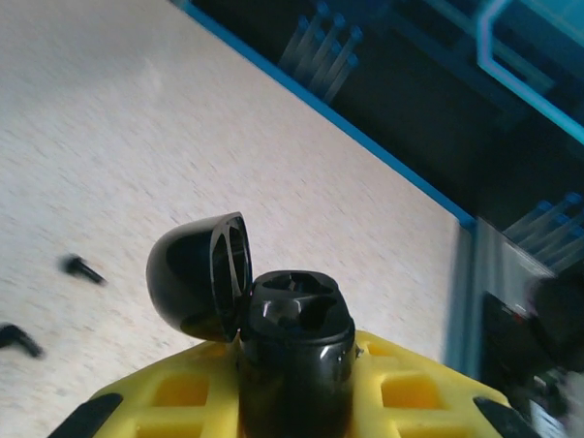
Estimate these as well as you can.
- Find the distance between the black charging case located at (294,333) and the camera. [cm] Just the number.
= 6.6
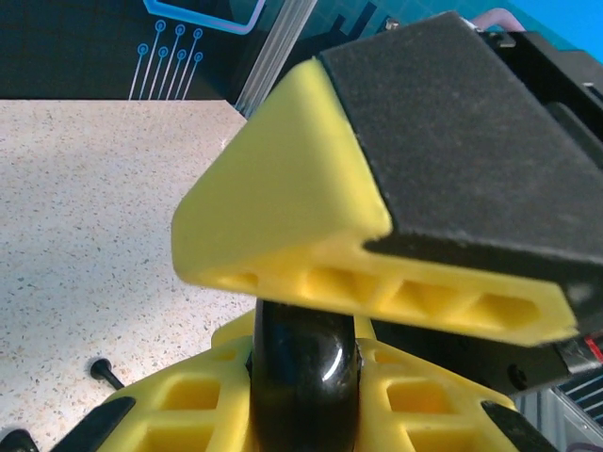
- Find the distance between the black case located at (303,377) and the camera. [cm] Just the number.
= 6.2
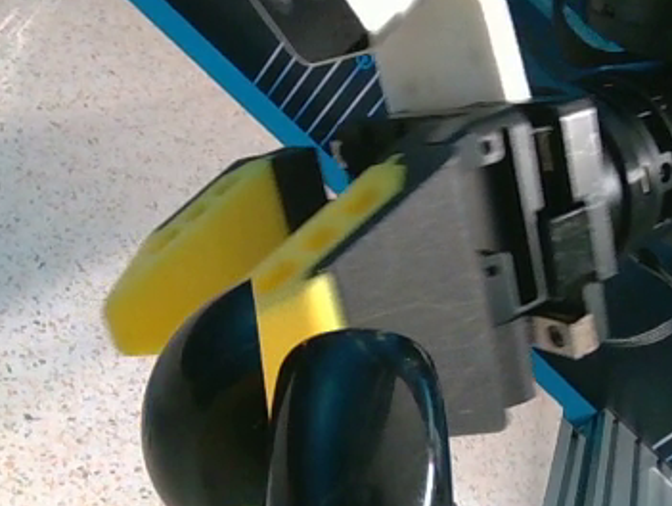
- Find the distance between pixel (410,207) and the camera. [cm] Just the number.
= 14.0
